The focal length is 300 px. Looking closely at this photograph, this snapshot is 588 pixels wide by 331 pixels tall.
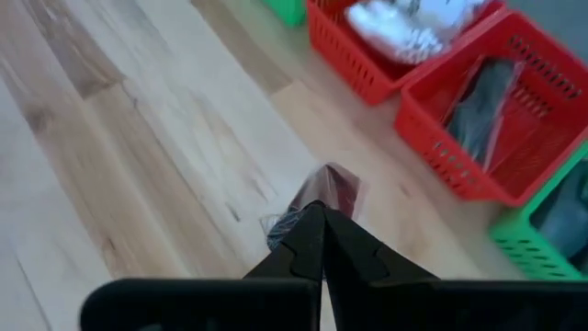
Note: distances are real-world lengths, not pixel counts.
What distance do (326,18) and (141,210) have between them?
0.21m

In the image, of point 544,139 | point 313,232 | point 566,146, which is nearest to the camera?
point 313,232

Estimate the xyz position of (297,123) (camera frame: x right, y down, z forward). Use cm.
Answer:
(0.2, -3.8, 26.6)

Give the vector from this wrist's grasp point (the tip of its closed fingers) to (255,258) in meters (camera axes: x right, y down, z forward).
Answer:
(-0.040, 0.051, 0.115)

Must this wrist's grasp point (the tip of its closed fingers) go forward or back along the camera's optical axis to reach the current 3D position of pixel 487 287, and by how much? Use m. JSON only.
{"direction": "back", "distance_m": 0.074}

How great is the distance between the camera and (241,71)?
0.28 meters

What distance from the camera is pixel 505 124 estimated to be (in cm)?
28.5

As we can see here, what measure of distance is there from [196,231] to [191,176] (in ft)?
0.15

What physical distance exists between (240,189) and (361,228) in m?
0.17

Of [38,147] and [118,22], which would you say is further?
[118,22]

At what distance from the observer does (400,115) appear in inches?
9.65

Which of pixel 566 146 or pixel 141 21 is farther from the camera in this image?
pixel 141 21

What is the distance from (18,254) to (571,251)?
396 mm

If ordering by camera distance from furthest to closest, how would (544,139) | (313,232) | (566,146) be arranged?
(544,139), (566,146), (313,232)

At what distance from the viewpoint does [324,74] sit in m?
0.29

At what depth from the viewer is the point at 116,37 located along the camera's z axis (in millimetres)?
277

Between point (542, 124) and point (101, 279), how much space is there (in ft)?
1.31

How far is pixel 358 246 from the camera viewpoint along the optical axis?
7.3 centimetres

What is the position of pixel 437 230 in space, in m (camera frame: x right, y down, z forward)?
(0.118, 0.053, 0.246)

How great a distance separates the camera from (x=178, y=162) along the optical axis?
9.57 inches

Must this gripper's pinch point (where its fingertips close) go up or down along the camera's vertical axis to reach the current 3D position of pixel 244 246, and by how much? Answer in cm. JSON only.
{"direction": "down", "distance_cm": 4.2}

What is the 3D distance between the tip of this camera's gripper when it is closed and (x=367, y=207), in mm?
147

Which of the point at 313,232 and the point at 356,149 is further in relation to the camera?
the point at 356,149

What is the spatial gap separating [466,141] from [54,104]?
1.156 ft

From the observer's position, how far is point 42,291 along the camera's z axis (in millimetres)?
202

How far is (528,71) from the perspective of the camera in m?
0.27

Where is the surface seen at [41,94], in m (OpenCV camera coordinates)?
(-0.214, -0.061, 0.250)
